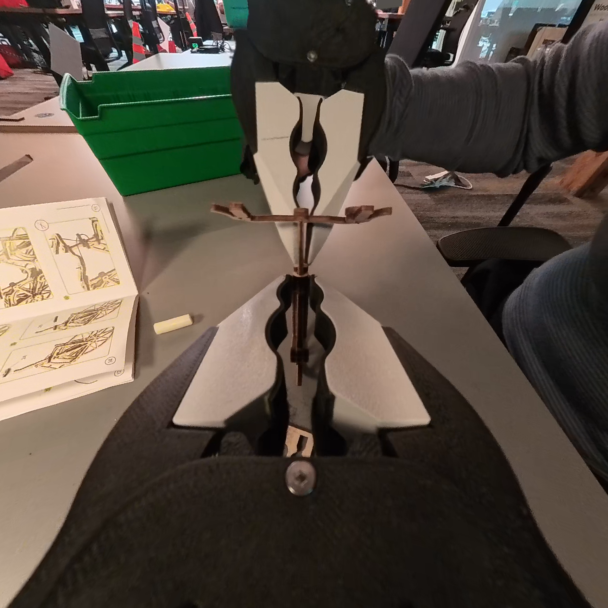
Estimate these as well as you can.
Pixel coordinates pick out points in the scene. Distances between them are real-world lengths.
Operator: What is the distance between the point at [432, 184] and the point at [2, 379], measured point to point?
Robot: 2284 millimetres
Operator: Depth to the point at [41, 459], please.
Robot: 150 millimetres
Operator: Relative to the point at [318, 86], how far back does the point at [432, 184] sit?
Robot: 1744 millimetres
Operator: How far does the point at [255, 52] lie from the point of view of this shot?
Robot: 144 millimetres
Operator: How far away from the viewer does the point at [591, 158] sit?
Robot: 1756 millimetres
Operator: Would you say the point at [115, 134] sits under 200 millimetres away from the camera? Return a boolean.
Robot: False
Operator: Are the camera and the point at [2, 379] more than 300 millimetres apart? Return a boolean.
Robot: False
